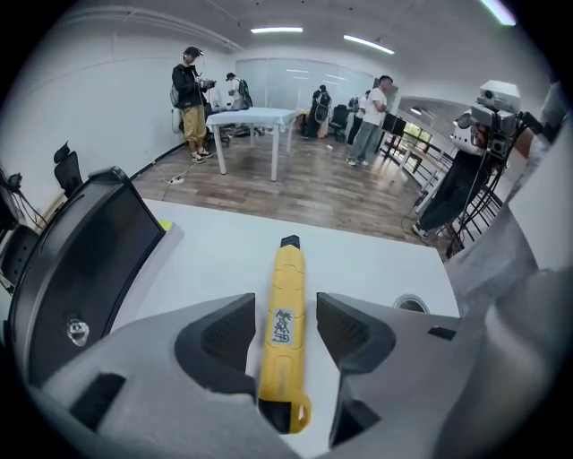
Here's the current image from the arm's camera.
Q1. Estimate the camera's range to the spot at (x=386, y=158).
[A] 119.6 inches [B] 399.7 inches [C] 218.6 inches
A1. A

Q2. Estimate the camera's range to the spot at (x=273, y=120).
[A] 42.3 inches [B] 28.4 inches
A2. A

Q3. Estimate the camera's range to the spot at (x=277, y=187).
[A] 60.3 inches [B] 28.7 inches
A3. A

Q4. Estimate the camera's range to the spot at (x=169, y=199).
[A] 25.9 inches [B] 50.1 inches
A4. B

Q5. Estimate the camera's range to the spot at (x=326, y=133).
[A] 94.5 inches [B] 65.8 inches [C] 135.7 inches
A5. C

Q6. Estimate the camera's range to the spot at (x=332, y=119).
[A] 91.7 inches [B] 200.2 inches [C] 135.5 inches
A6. C

